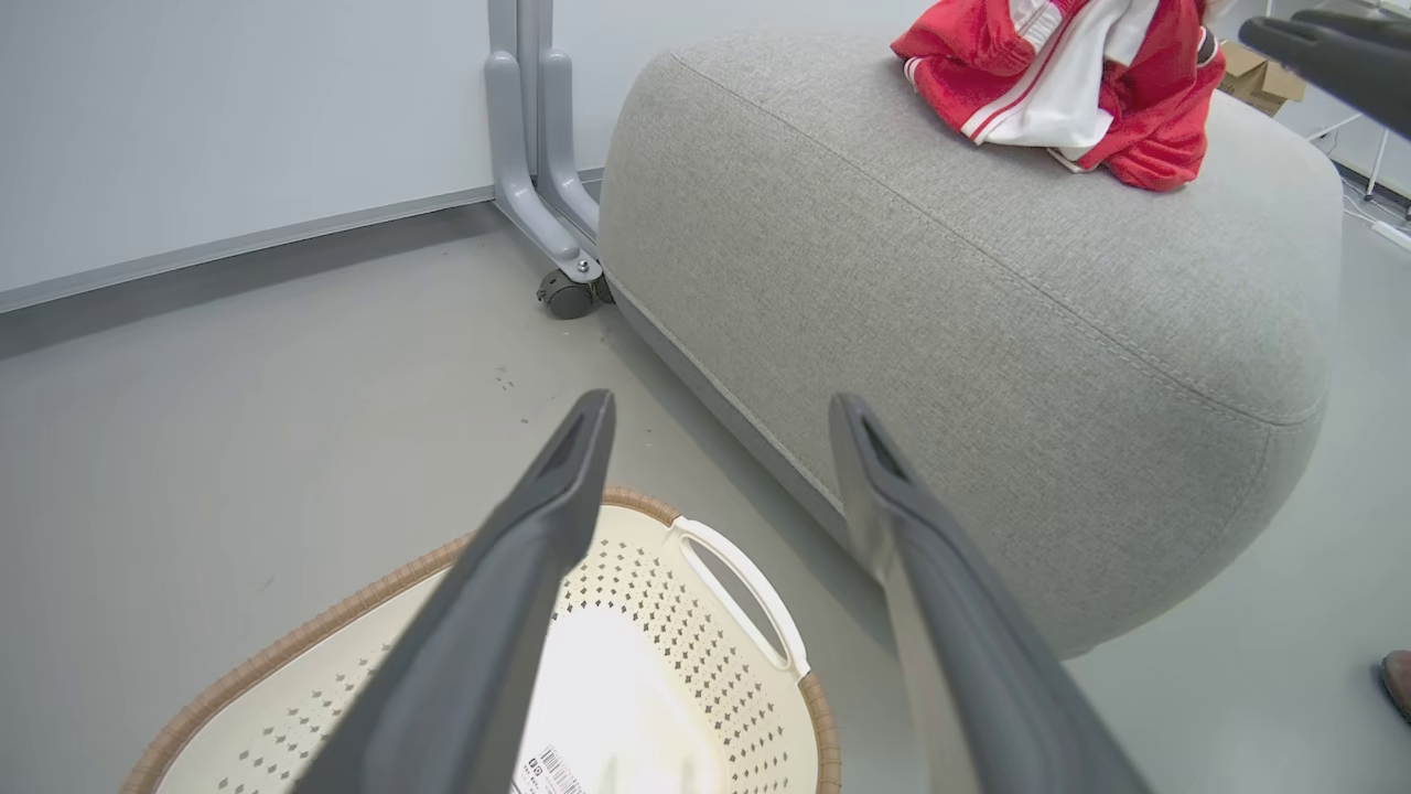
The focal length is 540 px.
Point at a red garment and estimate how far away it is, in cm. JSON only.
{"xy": [1080, 78], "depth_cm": 30.4}
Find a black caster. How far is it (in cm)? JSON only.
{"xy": [566, 296], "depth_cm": 63.8}
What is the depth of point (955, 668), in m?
0.06
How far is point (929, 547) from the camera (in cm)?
7.4
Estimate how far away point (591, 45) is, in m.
0.65
